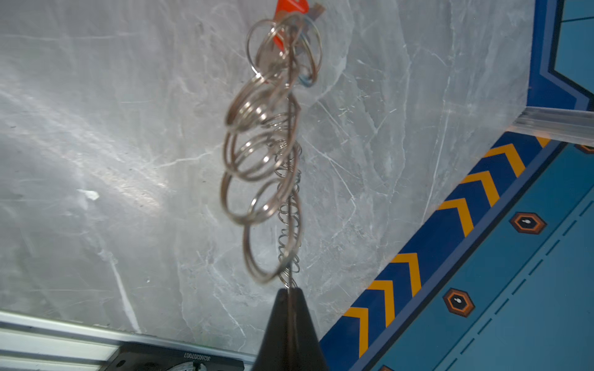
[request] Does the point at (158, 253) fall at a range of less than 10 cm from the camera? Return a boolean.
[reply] false
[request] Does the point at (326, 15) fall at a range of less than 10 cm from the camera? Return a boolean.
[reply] false
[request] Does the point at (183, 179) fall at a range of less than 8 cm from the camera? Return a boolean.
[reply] false
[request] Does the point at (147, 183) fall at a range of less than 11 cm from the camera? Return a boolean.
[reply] false
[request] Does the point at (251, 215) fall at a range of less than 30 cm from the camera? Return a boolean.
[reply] true
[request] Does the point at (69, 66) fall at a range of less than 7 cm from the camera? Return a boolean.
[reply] false
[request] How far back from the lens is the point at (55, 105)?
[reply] 14.6 cm
